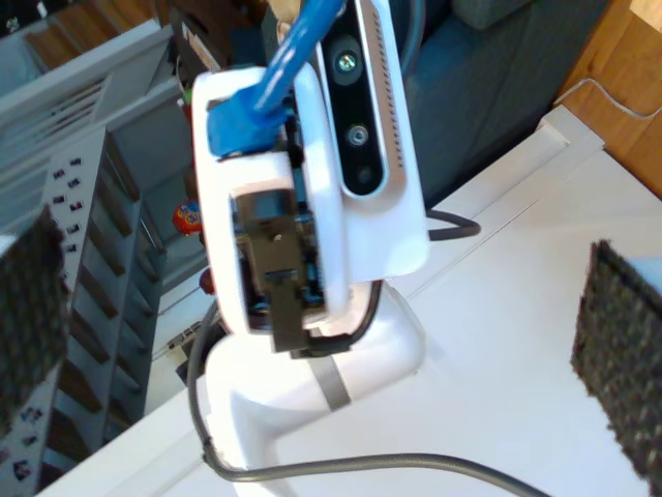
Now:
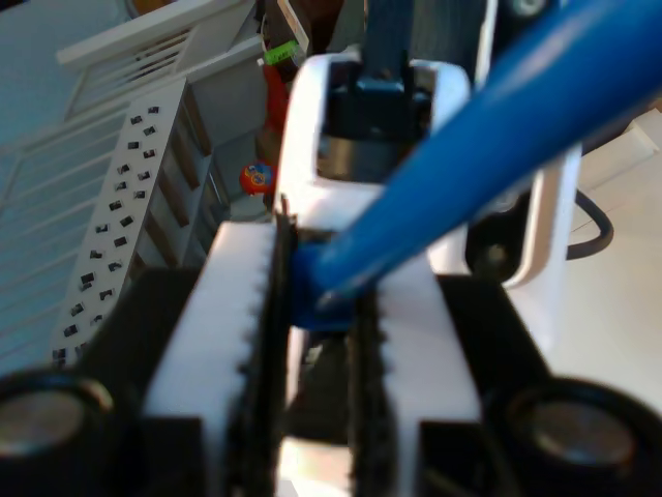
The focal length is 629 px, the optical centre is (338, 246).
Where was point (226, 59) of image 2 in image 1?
[144, 103]
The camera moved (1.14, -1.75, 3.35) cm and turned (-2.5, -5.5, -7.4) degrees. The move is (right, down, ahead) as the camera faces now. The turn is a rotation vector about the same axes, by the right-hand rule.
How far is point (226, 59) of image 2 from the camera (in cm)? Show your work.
Same point in image 1: (144, 103)
Lens distortion: small
With the camera's turn undone = (144, 103) rotated by (2.5, 5.5, 7.4) degrees = (228, 58)
Parallax in x = 228 - 226 = 2 px, too small to triangulate
Depth by eye ≈ 315.7 cm
